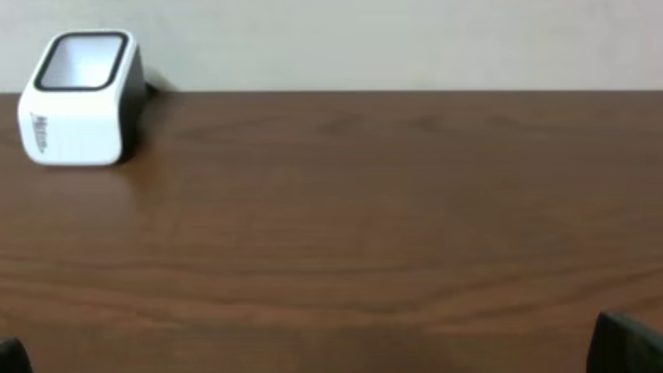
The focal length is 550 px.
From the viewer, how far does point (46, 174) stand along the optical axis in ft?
1.50

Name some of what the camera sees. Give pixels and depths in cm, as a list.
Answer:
- scanner [79,99]: 43.7 cm

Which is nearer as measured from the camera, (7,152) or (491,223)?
(491,223)

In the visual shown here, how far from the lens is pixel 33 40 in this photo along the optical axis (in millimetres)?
564

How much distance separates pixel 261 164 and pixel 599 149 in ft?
0.98

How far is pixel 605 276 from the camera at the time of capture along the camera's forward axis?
14.38 inches

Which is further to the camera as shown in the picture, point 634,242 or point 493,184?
point 493,184

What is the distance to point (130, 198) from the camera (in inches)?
16.95

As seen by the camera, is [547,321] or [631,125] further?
[631,125]

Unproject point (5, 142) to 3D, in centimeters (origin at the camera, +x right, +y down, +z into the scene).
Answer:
(-31.0, -4.2, 50.4)

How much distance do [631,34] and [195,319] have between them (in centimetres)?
49.8

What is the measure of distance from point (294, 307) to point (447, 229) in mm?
132

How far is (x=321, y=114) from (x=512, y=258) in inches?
9.97

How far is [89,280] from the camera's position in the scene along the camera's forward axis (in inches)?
13.81

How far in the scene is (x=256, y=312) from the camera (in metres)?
0.33

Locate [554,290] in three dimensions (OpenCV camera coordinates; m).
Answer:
(0.138, 0.064, 0.354)

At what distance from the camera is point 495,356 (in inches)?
12.16

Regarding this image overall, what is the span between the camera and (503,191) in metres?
0.45
